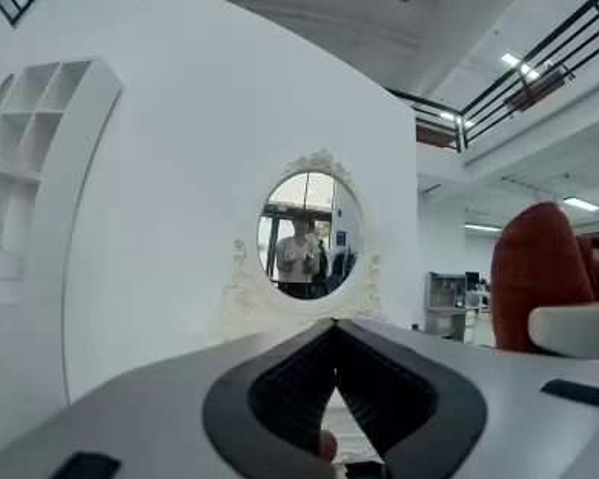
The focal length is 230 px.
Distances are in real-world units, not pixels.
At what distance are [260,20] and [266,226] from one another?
1264mm

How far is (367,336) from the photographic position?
9.5cm

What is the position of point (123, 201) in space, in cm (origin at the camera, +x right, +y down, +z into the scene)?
(-78.0, -14.2, 91.2)

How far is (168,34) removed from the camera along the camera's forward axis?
987 mm

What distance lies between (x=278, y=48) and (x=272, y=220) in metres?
0.96

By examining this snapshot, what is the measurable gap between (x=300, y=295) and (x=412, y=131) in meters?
1.02

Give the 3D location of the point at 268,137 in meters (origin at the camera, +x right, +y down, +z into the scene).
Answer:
(-0.148, -0.447, 0.966)

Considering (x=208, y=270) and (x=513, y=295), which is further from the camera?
(x=208, y=270)

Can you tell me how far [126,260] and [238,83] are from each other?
3.130 ft

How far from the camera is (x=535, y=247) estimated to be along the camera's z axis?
10.2cm

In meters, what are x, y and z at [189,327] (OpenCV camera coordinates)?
(-0.439, 0.356, 0.891)

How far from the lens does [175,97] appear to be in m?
0.96

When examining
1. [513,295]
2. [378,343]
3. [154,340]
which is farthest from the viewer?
[154,340]

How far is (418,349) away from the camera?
3.04 inches

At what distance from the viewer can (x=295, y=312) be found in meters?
0.93

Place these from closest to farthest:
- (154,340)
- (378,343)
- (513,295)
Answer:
(378,343)
(513,295)
(154,340)

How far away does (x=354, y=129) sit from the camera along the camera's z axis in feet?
3.33

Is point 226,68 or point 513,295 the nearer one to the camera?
point 513,295

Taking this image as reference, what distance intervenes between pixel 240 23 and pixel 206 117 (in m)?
0.72

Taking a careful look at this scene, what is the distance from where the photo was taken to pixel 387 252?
0.97m

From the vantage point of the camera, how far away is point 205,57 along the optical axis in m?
0.99

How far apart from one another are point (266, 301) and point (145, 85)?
123.0 centimetres

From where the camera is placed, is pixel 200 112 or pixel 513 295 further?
pixel 200 112
